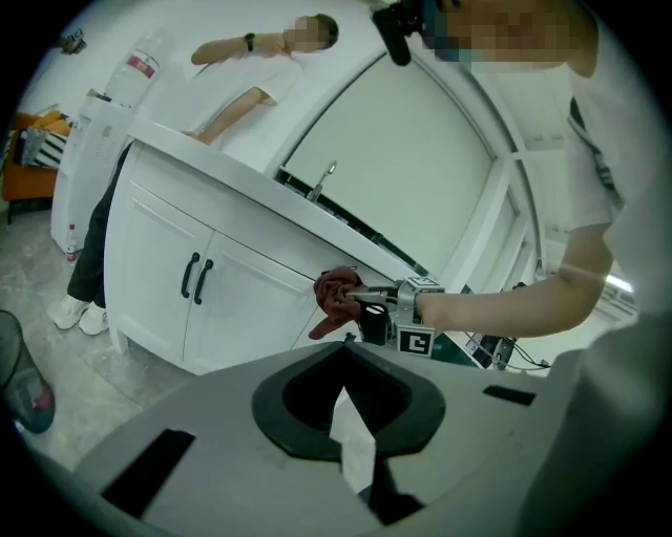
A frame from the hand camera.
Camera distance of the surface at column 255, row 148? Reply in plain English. Along the camera's viewing axis, the surface at column 255, row 148 is 0.599 m out.
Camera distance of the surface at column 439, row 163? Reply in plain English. Along the camera's viewing axis, the surface at column 439, row 163 is 1.009 m out.
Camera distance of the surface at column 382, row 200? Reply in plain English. Along the camera's viewing axis, the surface at column 382, row 200 is 0.994 m out.
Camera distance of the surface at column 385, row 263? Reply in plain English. Along the camera's viewing axis, the surface at column 385, row 263 is 0.365 m out.
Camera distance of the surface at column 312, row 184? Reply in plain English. Along the camera's viewing axis, the surface at column 312, row 184 is 0.865 m out.
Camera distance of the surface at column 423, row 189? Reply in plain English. Along the camera's viewing axis, the surface at column 423, row 189 is 1.042 m out.
